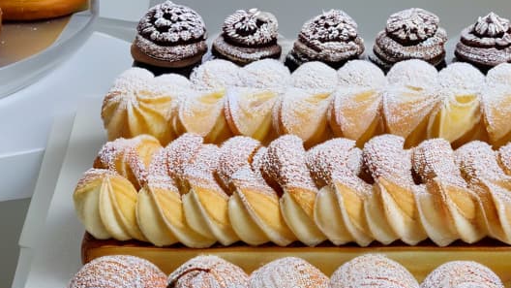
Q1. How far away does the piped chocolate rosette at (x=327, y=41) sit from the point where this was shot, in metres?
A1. roughly 0.710 m

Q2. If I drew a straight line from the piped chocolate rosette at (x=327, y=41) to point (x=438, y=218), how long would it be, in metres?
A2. roughly 0.129 m

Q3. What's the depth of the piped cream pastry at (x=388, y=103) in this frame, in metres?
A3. roughly 0.667 m

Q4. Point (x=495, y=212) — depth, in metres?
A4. roughly 0.618 m

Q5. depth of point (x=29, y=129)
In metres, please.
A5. roughly 0.696 m

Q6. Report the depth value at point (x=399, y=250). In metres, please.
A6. roughly 0.621 m

